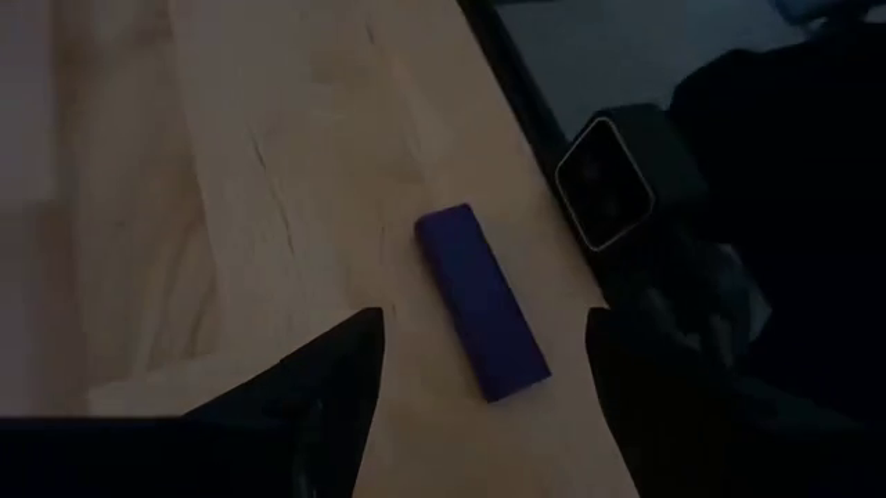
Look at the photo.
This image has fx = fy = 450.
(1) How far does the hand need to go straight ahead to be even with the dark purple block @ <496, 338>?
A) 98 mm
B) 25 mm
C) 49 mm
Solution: C)
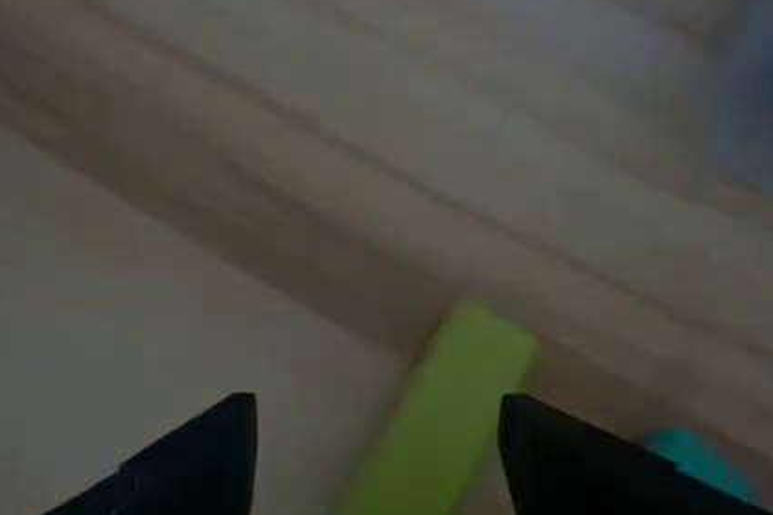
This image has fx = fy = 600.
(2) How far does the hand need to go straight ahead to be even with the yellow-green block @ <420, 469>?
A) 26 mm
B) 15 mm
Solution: A)
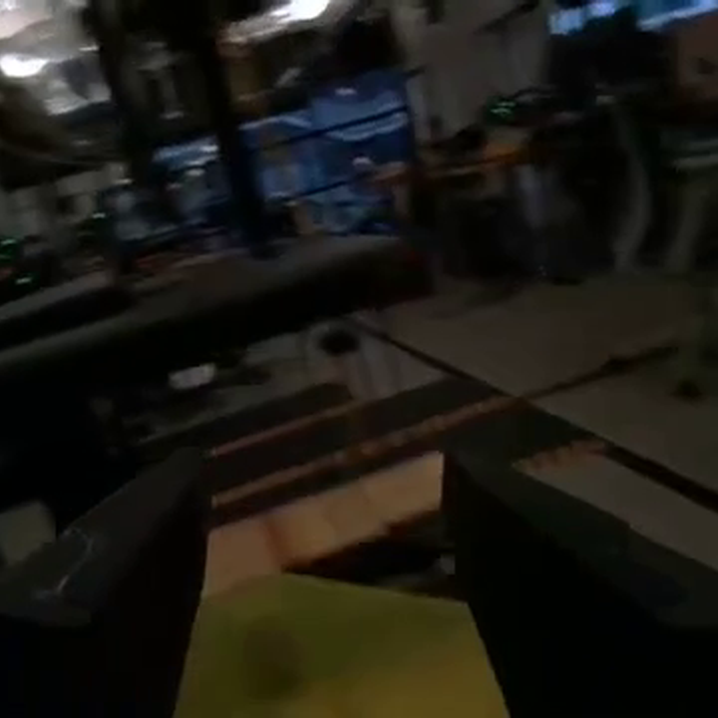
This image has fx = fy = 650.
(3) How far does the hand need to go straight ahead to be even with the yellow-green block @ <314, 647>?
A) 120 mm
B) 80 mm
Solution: A)
